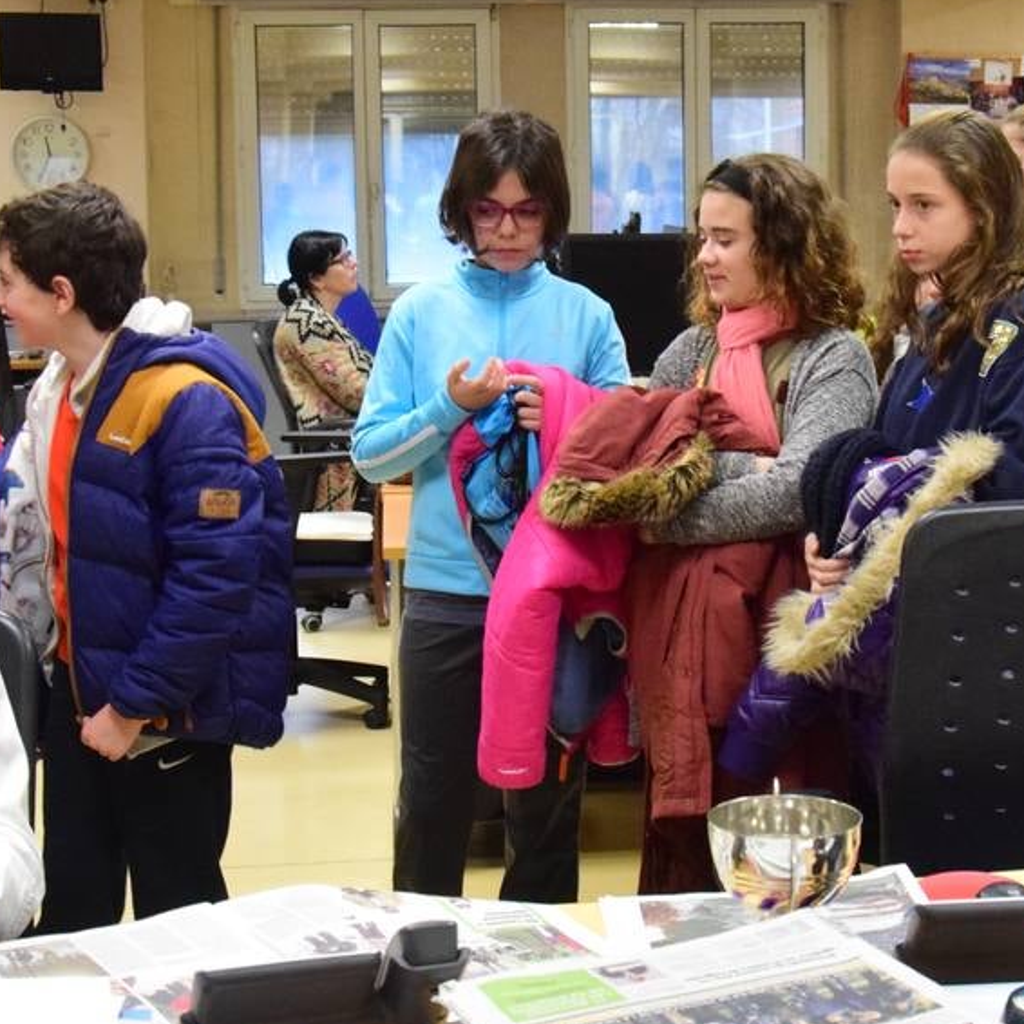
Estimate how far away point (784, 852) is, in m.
1.524
